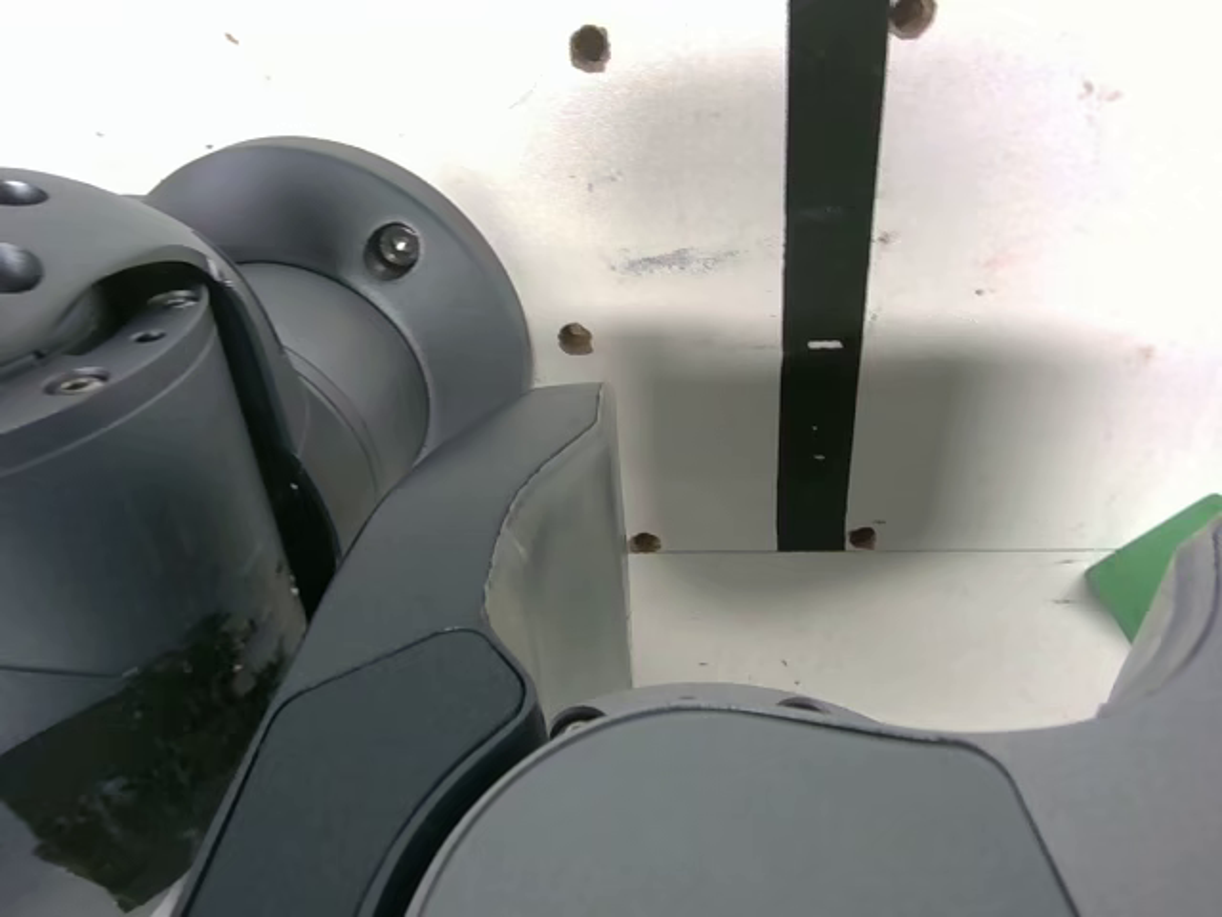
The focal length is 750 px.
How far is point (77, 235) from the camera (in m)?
0.088
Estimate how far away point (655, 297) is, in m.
0.183
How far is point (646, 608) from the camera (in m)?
0.244
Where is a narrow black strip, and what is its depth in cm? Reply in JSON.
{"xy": [833, 266], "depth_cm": 17.5}
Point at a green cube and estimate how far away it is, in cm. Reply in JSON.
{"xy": [1135, 575], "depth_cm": 20.8}
